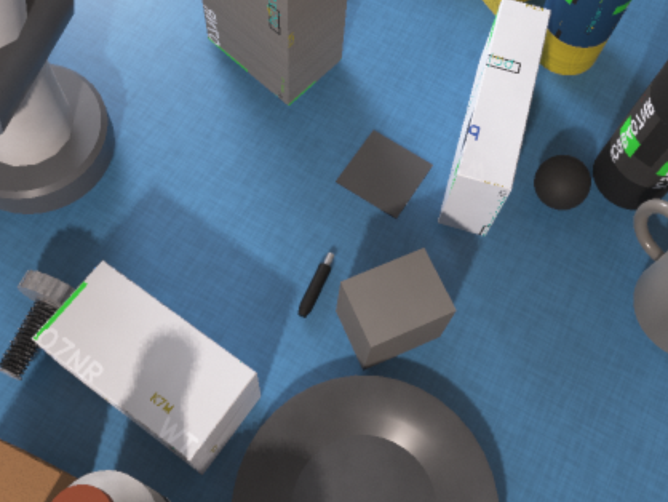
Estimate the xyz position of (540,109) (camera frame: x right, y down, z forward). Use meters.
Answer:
(0.173, -0.118, 0.664)

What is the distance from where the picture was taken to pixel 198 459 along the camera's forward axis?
50.1 centimetres

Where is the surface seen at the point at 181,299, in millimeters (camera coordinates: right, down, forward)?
(-111, 35, 590)

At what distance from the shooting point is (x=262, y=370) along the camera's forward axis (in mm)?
574

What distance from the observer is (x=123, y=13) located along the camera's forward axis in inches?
26.72

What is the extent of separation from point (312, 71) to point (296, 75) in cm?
2.3

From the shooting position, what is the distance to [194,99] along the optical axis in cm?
65.1

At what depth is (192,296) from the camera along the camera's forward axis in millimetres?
591

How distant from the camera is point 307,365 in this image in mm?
577

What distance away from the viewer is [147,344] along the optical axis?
501mm

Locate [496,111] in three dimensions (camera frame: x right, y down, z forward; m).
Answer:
(0.115, -0.099, 0.563)

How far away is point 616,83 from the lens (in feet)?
2.220

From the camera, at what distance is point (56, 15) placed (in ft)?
1.626
